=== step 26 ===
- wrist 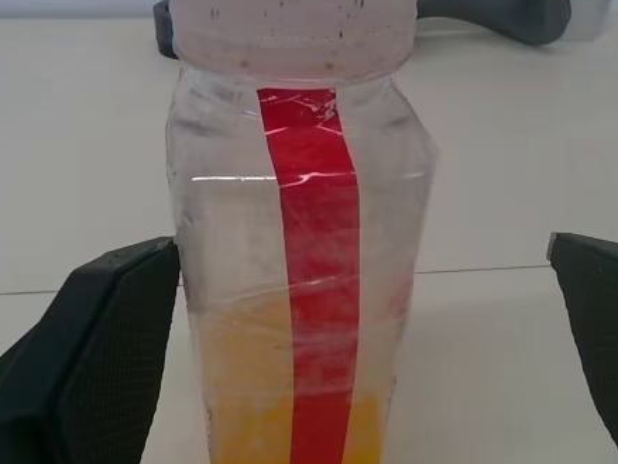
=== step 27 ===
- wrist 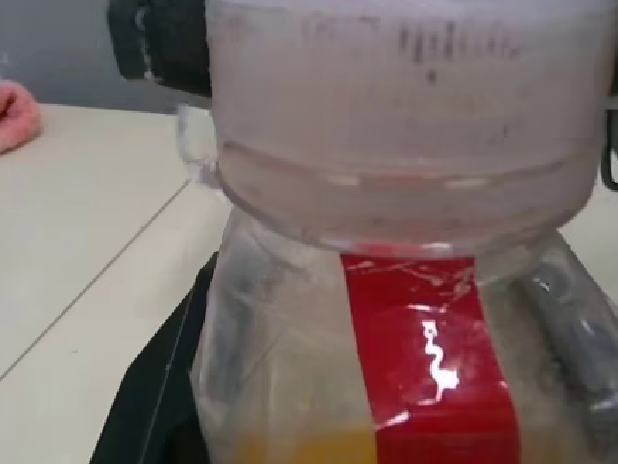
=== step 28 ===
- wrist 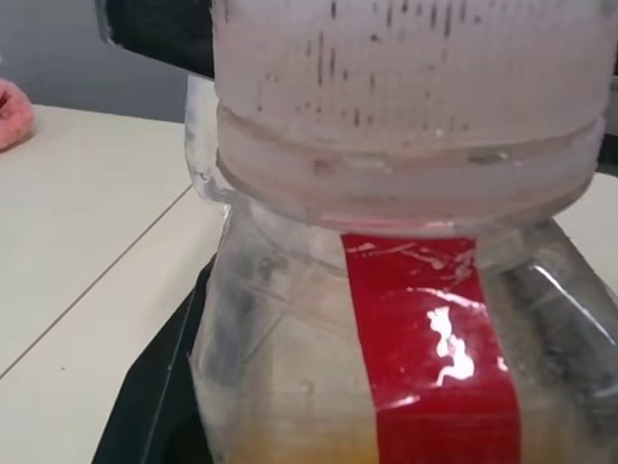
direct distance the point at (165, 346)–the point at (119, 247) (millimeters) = 349
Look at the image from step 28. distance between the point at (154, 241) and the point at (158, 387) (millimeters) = 352
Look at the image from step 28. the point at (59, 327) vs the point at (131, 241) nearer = point at (59, 327)
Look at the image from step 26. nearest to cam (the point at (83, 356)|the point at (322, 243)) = point at (83, 356)
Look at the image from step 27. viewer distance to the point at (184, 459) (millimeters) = 63
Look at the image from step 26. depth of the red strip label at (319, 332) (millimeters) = 96
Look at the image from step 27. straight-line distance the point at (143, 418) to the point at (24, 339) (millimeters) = 307
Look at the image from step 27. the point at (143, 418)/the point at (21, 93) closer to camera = point at (143, 418)
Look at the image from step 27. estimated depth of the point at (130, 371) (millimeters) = 70
